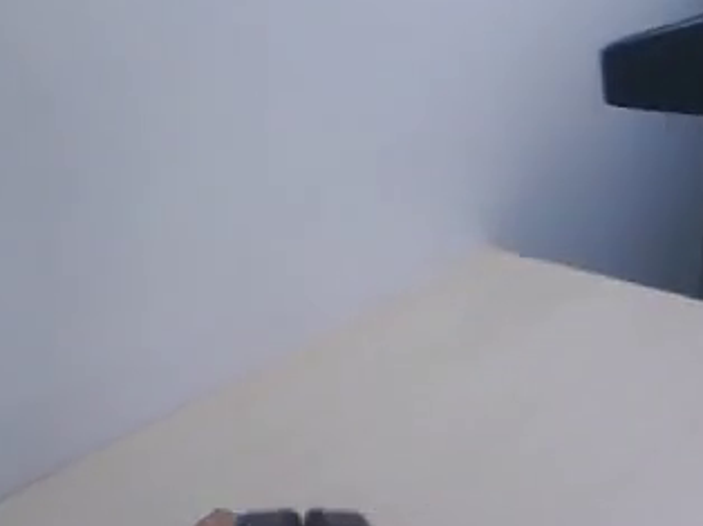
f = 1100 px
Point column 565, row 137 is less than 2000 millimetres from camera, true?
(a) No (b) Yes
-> b
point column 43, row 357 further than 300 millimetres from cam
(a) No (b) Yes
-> b
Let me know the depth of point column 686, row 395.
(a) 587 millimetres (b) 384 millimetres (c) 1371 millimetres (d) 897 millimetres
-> d
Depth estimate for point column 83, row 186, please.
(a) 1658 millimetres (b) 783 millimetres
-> b
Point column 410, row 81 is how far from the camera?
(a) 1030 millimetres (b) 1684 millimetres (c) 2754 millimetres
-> a
